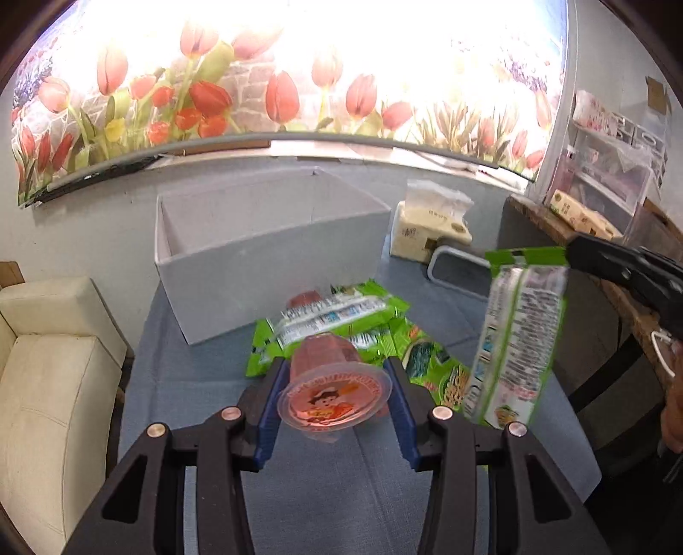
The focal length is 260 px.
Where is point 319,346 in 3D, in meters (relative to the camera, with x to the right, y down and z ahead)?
(-0.007, 0.022, 0.108)

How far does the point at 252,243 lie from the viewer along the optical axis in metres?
0.242

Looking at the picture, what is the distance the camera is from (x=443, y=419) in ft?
0.235

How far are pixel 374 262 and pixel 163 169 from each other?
0.468 m

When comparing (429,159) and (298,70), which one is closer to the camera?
(298,70)

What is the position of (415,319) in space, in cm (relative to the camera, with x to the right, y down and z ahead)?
(10.7, 3.4, 34.9)

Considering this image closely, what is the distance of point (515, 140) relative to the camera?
1.586 ft

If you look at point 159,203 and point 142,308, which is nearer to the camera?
point 159,203

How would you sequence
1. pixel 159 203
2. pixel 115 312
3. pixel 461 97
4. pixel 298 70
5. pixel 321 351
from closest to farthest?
pixel 321 351 → pixel 159 203 → pixel 298 70 → pixel 461 97 → pixel 115 312

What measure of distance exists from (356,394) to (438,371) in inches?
7.54

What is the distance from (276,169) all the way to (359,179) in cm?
18.0

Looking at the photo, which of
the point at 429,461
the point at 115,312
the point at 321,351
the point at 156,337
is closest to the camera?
the point at 429,461

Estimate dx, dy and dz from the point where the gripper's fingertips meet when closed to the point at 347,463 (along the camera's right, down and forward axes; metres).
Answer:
(0.010, 0.118, 0.072)

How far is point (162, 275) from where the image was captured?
0.203m

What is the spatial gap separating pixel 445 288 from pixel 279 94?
1.448ft

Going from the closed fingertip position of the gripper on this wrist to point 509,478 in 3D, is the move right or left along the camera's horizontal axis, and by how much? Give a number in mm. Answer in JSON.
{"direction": "right", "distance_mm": 47}

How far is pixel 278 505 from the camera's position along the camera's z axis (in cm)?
16.5

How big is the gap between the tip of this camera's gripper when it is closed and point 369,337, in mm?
129

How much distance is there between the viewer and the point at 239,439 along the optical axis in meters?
0.069

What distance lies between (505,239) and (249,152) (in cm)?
80.2

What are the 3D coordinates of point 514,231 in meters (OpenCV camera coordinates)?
(0.593, -0.214, 0.716)

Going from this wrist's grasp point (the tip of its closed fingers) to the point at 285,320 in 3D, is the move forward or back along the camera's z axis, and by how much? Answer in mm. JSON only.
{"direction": "forward", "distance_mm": 130}

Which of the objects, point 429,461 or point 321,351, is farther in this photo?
point 321,351

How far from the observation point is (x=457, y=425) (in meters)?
0.068

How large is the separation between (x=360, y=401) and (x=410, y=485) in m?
0.172

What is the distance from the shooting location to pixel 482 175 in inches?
25.02
